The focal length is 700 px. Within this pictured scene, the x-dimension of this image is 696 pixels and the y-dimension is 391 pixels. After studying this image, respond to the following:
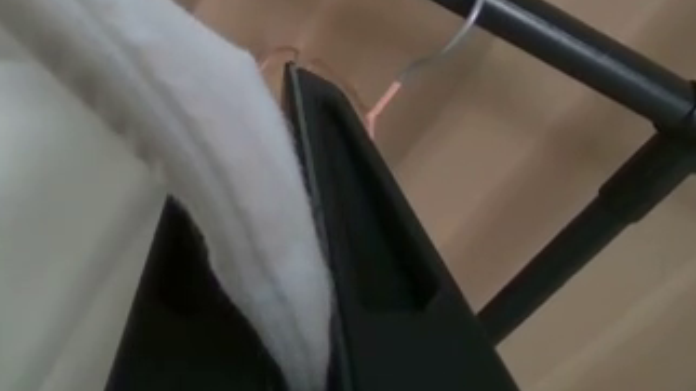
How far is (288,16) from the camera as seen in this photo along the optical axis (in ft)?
1.890

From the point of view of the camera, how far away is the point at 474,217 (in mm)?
676

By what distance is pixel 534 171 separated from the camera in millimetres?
654

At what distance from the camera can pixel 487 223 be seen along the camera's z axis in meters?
0.677
